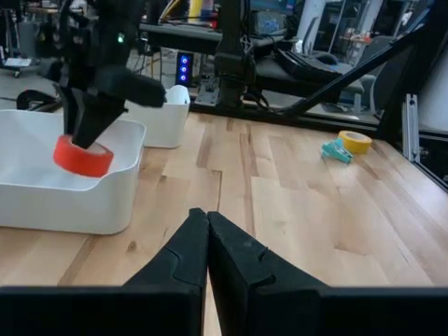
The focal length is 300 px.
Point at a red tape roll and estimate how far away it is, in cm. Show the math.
Location: (86, 162)
Endpoints: (55, 149), (109, 165)
Size in pixels = sqrt((109 - 55)^2 + (165 - 149)^2) = 56 px
Actual size ≈ 5.5 cm
Distance from the camera = focal length * actual size / size in pixels = 300 * 5.5 / 56 = 29.5 cm
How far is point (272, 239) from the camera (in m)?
0.333
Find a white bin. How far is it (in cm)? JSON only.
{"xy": [13, 190], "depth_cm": 27.5}
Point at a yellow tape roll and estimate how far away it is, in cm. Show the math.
Location: (356, 141)
Endpoints: (339, 134), (368, 149)
Size in pixels = sqrt((368 - 339)^2 + (149 - 134)^2) = 33 px
Actual size ≈ 6.0 cm
Distance from the camera = focal length * actual size / size in pixels = 300 * 6.0 / 33 = 54.5 cm
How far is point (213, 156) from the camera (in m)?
0.510
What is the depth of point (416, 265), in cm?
31.8
